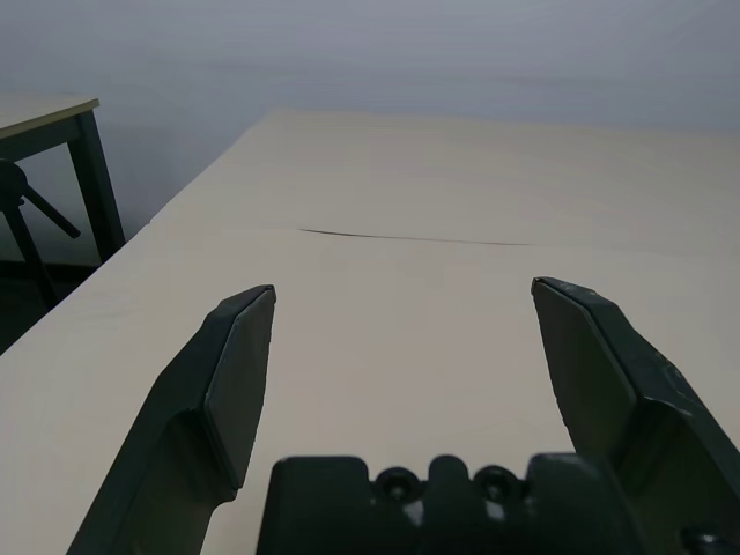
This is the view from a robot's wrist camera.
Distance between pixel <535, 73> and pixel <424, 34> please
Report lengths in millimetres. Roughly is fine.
218 mm.
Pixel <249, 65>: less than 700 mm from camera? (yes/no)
No.
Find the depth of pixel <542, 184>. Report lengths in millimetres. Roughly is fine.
599 mm.
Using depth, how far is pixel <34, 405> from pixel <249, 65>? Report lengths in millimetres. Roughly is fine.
865 mm.
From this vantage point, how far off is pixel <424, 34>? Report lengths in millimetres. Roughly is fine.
843 mm.
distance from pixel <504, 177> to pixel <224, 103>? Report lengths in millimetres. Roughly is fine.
676 mm.
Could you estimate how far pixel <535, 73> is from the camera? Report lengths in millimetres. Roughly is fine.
842 mm.
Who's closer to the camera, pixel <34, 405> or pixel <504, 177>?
Pixel <34, 405>.
